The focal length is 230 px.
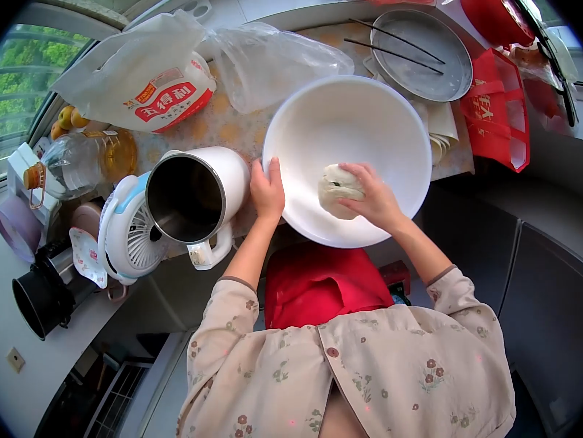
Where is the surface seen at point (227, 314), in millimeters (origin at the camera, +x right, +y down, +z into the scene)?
(-98, 145, 310)

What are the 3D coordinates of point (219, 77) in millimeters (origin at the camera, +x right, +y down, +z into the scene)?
(-173, -348, 449)

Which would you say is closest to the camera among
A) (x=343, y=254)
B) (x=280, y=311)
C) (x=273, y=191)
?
(x=273, y=191)

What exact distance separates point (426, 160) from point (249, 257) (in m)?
0.41

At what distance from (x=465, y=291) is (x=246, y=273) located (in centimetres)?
39.5

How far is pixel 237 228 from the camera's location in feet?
1.86

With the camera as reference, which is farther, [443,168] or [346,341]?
[443,168]

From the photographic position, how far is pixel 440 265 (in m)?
0.32

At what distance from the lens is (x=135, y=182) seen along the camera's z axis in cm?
35.5

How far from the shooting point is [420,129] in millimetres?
378

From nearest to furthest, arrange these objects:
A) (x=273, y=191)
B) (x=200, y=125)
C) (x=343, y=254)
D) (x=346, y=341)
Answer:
(x=346, y=341), (x=273, y=191), (x=200, y=125), (x=343, y=254)

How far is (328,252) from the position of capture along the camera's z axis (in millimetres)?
572

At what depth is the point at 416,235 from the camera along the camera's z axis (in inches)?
13.41

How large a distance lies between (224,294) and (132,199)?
0.828ft

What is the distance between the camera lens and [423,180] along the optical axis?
41.5 centimetres

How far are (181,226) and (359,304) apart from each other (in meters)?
0.38

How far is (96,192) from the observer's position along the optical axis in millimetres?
538

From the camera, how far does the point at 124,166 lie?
1.621 ft

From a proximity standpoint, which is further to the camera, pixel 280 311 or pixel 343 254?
pixel 343 254

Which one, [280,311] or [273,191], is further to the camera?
[280,311]

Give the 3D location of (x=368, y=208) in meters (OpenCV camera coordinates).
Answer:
(0.132, -0.019, 0.367)

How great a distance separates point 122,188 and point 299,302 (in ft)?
1.39

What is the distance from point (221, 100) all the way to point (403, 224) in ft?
1.60
